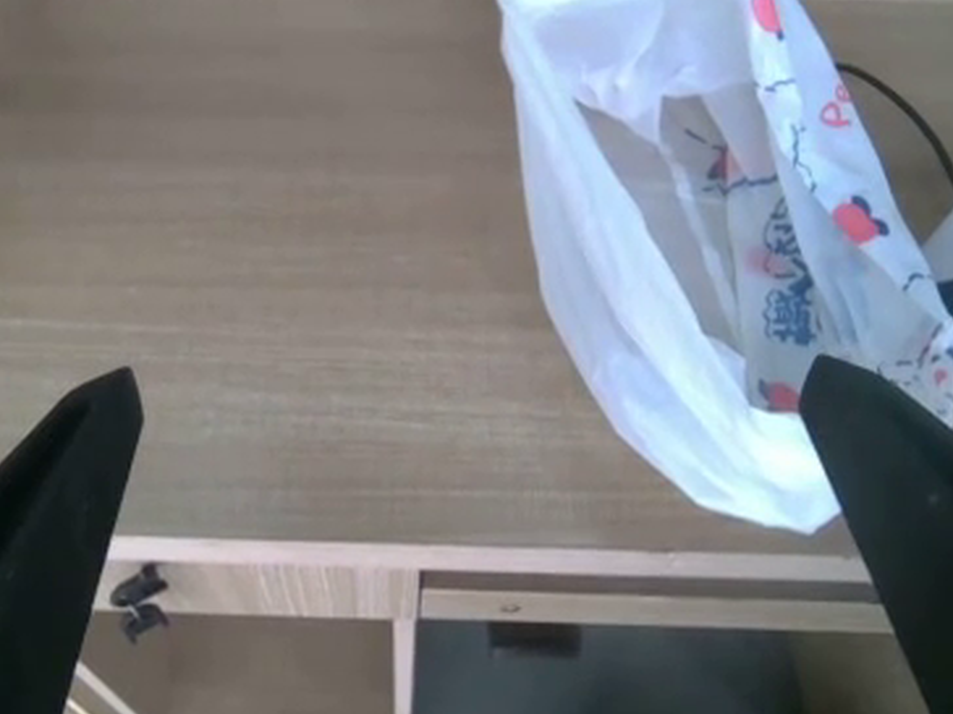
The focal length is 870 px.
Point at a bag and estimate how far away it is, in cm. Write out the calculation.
Location: (718, 255)
Endpoints: (545, 302), (872, 149)
Size in the image = sqrt((872 - 545)^2 + (302 - 149)^2) = 361 px
True size: about 19.8 cm
Depth = focal length * true size / size in the image = 870 * 19.8 / 361 = 47.7 cm
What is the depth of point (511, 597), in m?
0.507
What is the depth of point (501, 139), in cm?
57.3
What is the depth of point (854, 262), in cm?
44.8
